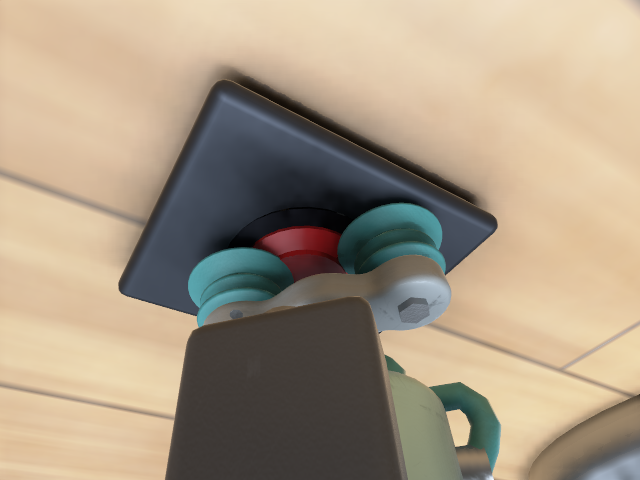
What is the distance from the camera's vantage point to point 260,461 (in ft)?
0.20

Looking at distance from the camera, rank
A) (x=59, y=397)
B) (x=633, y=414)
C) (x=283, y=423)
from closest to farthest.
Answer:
(x=283, y=423) < (x=59, y=397) < (x=633, y=414)

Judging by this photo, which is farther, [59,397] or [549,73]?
[59,397]

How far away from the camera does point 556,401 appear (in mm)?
272

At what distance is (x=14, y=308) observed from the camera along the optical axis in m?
0.19

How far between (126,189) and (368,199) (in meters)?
0.08

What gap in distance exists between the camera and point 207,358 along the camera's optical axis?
74 mm

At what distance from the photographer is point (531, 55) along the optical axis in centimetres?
12.7

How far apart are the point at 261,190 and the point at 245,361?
7.2 centimetres

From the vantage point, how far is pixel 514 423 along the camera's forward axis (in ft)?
0.95

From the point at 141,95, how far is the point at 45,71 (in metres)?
0.02

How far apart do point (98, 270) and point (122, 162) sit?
2.03 inches

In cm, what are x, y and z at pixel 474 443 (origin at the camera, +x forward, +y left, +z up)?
(9.8, -3.2, -4.2)

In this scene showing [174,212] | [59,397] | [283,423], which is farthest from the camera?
[59,397]

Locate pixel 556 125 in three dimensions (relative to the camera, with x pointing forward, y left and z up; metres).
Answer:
(0.143, -0.072, 0.035)

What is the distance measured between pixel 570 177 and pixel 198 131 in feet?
0.40

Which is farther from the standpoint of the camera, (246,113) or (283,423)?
(246,113)

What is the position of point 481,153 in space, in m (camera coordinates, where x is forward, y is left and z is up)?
(0.149, -0.051, 0.027)

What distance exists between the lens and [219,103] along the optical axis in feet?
0.38

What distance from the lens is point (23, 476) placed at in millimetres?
298

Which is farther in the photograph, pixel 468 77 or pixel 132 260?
pixel 132 260

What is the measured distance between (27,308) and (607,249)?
0.748 ft

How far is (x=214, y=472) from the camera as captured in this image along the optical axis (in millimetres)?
62
